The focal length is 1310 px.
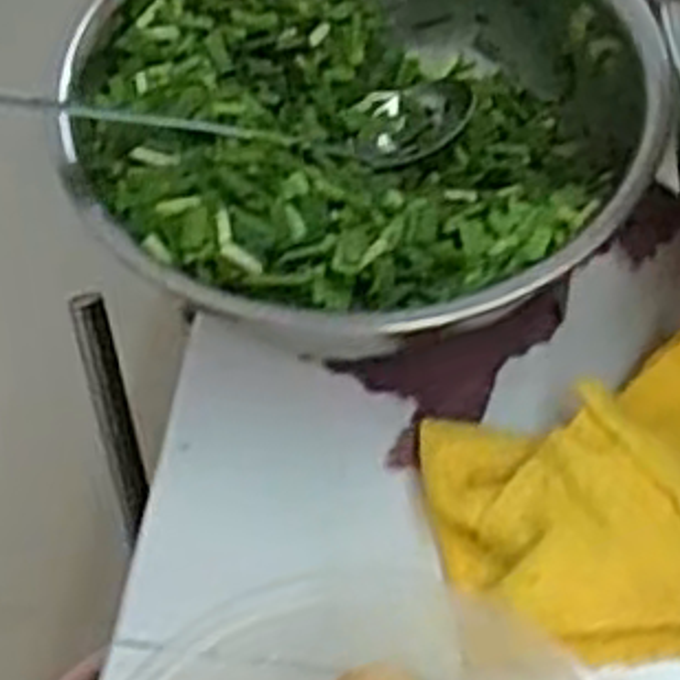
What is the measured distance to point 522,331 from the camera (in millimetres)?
561

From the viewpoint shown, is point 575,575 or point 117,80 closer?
point 575,575

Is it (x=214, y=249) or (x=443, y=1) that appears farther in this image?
(x=443, y=1)

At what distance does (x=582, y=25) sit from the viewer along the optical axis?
0.61m

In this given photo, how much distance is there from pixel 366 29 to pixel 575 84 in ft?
0.36

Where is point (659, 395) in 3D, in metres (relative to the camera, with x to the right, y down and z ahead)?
(0.129, 0.022, 0.530)

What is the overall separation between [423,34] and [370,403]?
206mm

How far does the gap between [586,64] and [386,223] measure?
15.7 cm

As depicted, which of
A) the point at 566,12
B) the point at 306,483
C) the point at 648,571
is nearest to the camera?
the point at 648,571

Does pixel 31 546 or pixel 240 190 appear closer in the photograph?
pixel 240 190

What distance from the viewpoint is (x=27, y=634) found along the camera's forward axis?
1.39 m

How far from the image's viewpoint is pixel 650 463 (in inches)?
19.59

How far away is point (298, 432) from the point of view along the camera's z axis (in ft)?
1.84

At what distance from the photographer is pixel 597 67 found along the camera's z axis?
2.003 ft

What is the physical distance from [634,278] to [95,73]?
0.875 feet

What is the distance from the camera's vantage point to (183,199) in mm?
515

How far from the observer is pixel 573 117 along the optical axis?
612mm

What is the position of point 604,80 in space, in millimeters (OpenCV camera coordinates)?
(123, -121, 604)

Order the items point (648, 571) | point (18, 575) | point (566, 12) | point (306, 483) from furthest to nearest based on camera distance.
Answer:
point (18, 575) > point (566, 12) > point (306, 483) > point (648, 571)

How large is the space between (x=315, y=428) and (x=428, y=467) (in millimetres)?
61

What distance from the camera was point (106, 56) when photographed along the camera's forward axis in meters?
0.59

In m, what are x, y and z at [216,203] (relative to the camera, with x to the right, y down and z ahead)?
(-0.048, -0.054, 0.512)

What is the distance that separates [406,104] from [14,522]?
0.97 m
